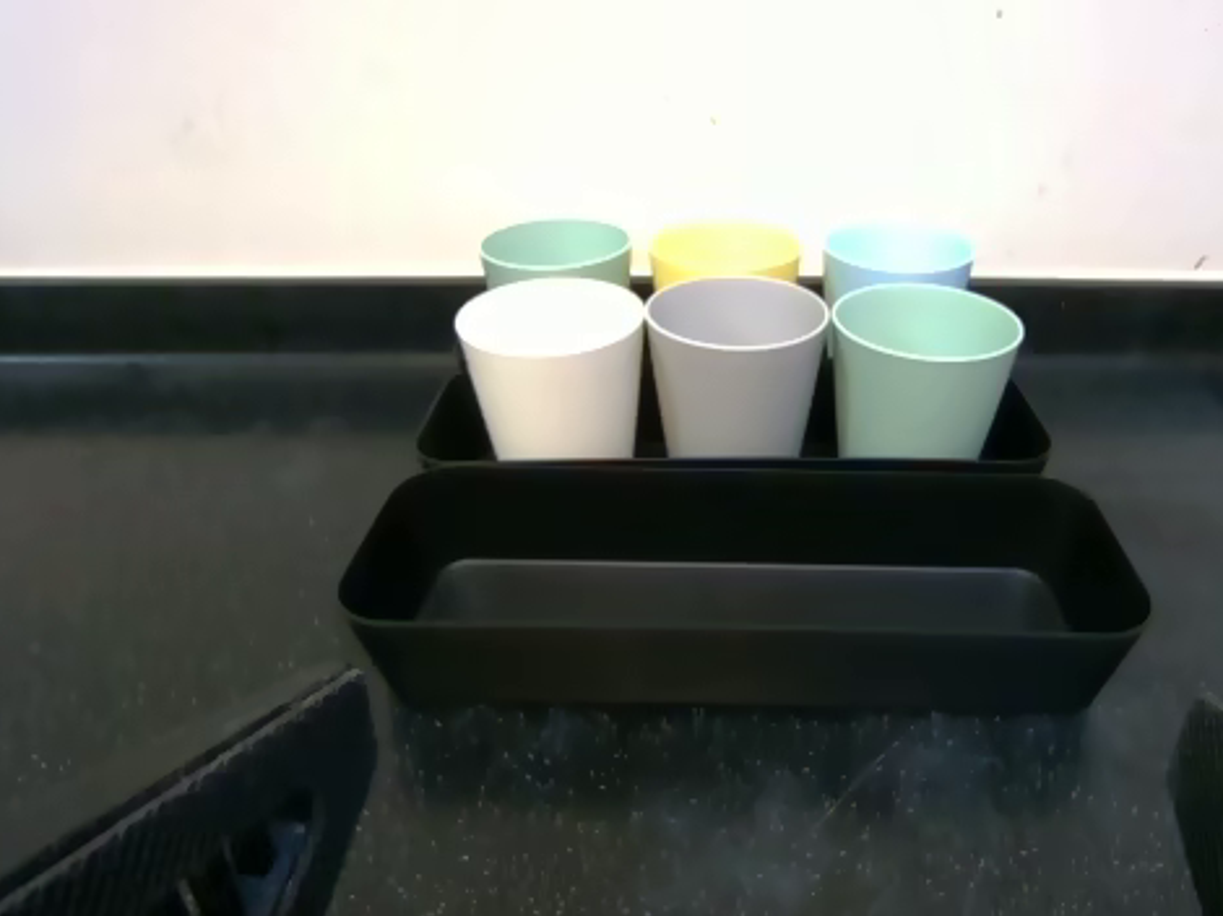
(1) Wider than 2 inches? I mean the green cup located at (893, 363).
Solution: yes
(2) What's the end-to-end length of the tray located at (558, 584)?
Solution: 10.5 inches
(3) what's the real distance the tray located at (558, 584) to the grey cup located at (737, 326)
Solution: 5.3 inches
